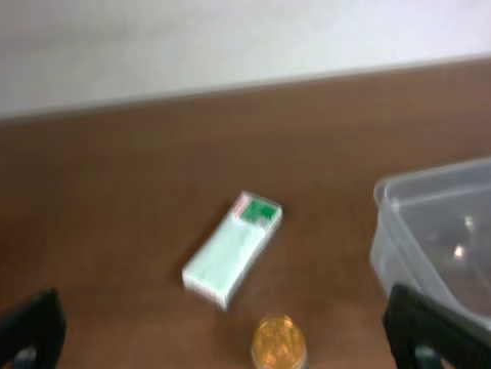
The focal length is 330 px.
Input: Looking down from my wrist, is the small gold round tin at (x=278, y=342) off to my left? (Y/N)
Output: N
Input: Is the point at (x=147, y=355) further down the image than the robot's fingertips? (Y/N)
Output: Y.
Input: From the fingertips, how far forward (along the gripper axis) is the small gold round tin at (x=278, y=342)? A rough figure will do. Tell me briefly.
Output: Close to 4 inches.
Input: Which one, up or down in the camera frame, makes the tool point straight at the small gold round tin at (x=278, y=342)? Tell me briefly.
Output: Down, in its own frame.
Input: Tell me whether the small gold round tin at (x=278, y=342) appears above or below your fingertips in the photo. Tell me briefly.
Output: In the photo, the small gold round tin at (x=278, y=342) is below the fingertips.
